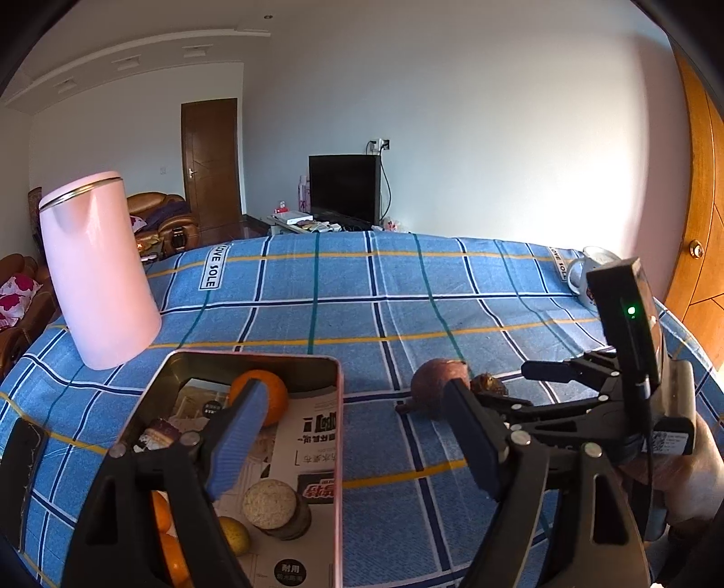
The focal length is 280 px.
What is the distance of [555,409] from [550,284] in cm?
38.0

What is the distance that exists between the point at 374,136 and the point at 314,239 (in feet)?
5.123

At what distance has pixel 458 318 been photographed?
1.090 ft

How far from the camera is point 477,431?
0.078 metres

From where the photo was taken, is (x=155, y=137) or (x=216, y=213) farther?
(x=216, y=213)

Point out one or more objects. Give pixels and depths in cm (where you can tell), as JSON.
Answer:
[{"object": "printed mug", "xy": [585, 289]}, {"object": "yellow fruit", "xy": [235, 536]}, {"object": "pink kettle", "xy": [97, 272]}, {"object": "black phone", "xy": [21, 480]}, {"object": "small dark brown fruit", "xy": [489, 386], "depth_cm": 20.8}, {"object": "pink tin box", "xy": [337, 434], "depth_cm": 14.4}]

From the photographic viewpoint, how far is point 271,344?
0.284 meters

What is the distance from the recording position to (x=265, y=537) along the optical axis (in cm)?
11.9

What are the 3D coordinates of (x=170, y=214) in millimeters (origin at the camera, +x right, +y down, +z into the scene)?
(-2172, -1126, 2620)

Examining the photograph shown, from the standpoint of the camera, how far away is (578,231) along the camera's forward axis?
855 mm

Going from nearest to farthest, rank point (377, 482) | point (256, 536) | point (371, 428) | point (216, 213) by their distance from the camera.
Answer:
1. point (256, 536)
2. point (377, 482)
3. point (371, 428)
4. point (216, 213)

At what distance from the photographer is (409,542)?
0.119 m

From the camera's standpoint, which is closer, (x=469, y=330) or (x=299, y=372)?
(x=299, y=372)

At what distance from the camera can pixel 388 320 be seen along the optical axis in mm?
330

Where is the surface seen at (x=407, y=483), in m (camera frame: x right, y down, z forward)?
(0.036, 0.117, 0.157)

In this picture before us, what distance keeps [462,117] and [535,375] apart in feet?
4.558

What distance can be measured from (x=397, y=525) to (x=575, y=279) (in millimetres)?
512

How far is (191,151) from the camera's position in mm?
3028
